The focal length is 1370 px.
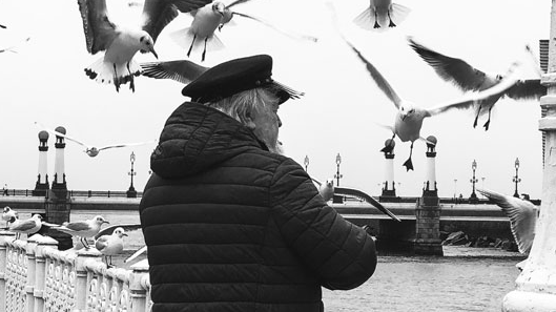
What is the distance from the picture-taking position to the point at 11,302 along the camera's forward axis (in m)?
11.2

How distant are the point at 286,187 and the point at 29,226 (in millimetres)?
22919

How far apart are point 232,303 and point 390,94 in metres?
8.18

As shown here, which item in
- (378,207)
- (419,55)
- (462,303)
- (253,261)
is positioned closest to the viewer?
(253,261)

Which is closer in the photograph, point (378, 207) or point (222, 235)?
point (222, 235)

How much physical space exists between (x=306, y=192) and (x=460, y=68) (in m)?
8.06

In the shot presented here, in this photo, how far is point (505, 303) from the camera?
423 cm

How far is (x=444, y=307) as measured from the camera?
58544 millimetres

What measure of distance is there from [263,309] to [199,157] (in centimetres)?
48

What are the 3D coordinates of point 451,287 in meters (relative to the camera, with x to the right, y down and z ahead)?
(8.85, 6.71, 70.19)

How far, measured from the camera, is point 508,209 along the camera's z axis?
1076 centimetres

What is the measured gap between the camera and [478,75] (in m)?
11.8

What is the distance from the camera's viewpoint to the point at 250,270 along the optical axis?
3967 millimetres

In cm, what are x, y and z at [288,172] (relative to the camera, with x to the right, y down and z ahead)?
(3, 5, 392)

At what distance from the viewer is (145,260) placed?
734cm

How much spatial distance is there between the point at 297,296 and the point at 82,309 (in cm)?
440

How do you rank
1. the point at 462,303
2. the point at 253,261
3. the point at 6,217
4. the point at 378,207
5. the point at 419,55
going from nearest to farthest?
1. the point at 253,261
2. the point at 378,207
3. the point at 419,55
4. the point at 6,217
5. the point at 462,303

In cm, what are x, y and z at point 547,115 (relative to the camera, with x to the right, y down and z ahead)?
(85, -13, 435)

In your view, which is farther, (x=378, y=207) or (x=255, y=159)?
(x=378, y=207)

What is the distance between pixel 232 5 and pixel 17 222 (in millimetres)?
17078

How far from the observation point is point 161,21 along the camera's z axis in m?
12.2

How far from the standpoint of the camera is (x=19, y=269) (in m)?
10.9

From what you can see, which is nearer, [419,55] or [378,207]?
[378,207]
